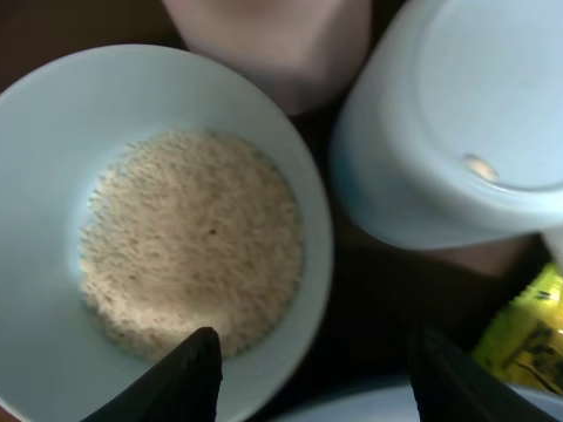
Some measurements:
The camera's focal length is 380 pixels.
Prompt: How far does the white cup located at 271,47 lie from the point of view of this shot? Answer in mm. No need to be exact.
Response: 108 millimeters

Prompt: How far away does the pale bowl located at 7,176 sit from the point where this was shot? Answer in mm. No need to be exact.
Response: 125 millimeters

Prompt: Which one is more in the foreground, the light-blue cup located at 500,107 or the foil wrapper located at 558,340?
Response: The light-blue cup

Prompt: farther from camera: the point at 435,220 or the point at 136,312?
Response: The point at 136,312

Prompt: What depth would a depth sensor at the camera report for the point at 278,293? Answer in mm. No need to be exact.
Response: 139 millimeters

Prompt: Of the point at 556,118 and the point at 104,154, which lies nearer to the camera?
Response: The point at 556,118

